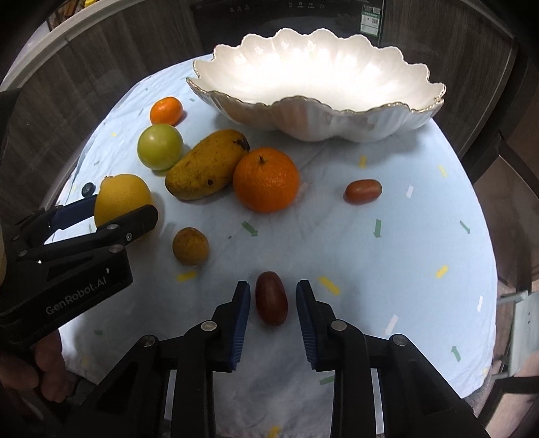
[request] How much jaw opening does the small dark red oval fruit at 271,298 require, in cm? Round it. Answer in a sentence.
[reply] The estimated width of the small dark red oval fruit at 271,298 is 2 centimeters.
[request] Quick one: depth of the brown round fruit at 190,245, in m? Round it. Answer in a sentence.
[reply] The brown round fruit at 190,245 sits 0.13 meters from the camera.
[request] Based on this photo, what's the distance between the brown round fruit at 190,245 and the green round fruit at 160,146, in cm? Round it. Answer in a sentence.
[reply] In the real scene, the brown round fruit at 190,245 and the green round fruit at 160,146 are separated by 10 centimeters, point to point.
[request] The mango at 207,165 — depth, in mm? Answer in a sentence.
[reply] The distance between the lens and the mango at 207,165 is 141 millimeters.
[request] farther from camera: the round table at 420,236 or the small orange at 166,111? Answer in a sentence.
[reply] Comparing the round table at 420,236 with the small orange at 166,111, the object at greater depth is the small orange.
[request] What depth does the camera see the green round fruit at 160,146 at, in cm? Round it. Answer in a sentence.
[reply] Looking through the camera, the green round fruit at 160,146 is about 16 centimeters away.
